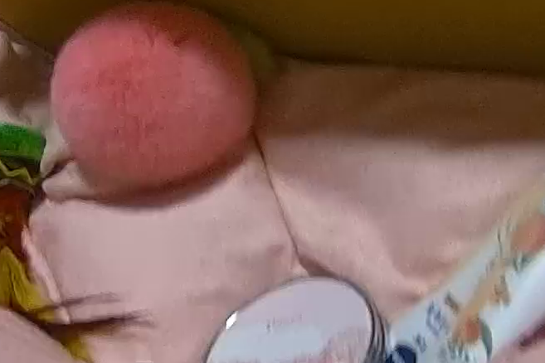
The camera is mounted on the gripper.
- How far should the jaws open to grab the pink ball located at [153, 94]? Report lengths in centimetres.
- approximately 8.0 centimetres
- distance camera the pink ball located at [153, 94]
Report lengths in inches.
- approximately 9.0 inches
